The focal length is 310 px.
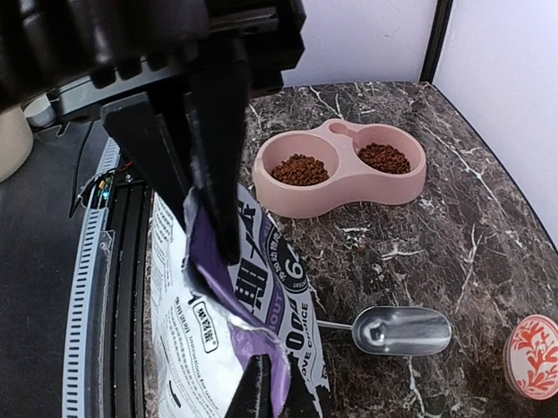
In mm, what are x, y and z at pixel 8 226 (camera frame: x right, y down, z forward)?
(-555, 33, 460)

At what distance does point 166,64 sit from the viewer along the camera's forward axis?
8.9cm

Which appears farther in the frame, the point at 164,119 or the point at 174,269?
the point at 174,269

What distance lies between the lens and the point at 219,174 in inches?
4.30

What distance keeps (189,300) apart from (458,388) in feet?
1.21

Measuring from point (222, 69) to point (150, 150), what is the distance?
1.49 inches

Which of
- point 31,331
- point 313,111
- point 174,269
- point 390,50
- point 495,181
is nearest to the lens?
point 174,269

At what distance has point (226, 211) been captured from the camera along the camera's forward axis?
0.12 m

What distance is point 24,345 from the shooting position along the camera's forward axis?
32.2 cm

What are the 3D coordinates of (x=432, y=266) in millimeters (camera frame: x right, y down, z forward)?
(226, 84, 410)

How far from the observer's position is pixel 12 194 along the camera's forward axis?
513mm

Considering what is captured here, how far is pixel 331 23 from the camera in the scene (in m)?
0.64

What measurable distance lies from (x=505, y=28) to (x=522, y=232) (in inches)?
16.72

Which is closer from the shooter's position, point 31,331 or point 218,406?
point 218,406

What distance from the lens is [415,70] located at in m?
0.77

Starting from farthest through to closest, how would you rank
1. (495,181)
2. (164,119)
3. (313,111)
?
1. (313,111)
2. (495,181)
3. (164,119)

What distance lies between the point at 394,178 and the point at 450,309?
212mm

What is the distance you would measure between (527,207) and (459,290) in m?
0.28

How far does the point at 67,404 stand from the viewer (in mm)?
282

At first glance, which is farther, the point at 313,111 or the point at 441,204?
the point at 313,111

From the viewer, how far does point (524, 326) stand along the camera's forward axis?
29.9 cm

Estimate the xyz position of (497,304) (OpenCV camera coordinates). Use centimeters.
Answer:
(32.7, 14.1, 36.4)

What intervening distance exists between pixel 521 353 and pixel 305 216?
0.39m
